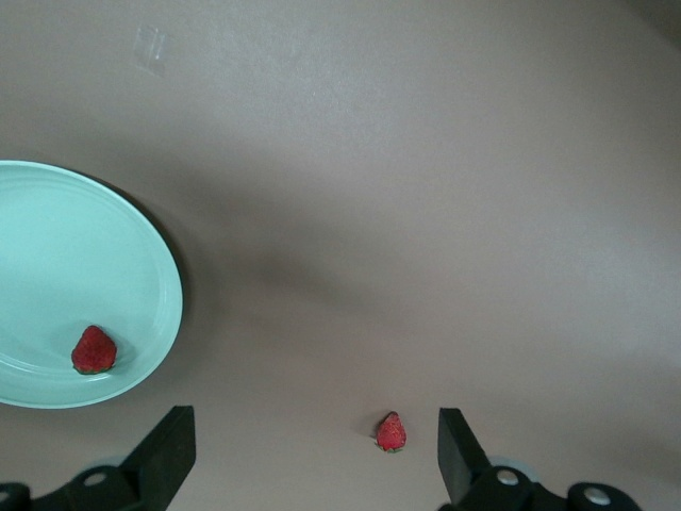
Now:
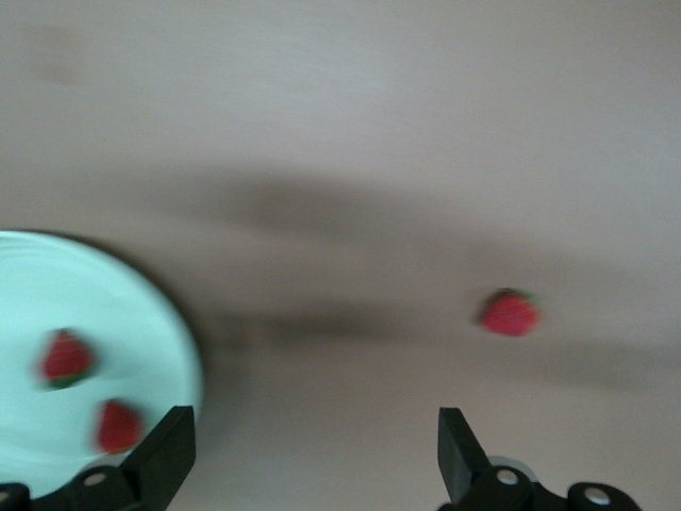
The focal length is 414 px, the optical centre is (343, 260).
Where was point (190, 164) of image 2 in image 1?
[229, 163]
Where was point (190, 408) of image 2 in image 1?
on the gripper
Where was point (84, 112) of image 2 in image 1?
[161, 98]
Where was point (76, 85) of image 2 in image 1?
[162, 77]
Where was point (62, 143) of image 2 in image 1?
[134, 115]
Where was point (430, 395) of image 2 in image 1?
[351, 391]
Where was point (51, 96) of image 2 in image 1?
[140, 78]
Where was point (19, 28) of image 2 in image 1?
[136, 24]
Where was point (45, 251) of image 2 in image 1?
[89, 193]
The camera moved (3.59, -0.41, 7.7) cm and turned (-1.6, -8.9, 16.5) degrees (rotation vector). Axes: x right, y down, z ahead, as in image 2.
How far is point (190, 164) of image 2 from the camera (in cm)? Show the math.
In image 1: (229, 163)
Lens distortion: small
With the camera's turn undone = (229, 163) rotated by (1.6, 8.9, -16.5) degrees = (271, 181)
Parallax in x = 271 - 190 = 81 px
Pixels from centre = 271 - 343 = -72 px
Depth = (focal length · move right - pixels from centre · move ahead) / parallax = (414 · 3.59 - (-72) · 7.7) / 81 = (1486.26 - (-554.4)) / 81 = 2040.66 / 81 = 25.2 cm
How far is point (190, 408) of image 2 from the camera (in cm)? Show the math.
In image 1: it moves with the camera, so can't triangulate
Estimated depth ≈ 14.9 cm
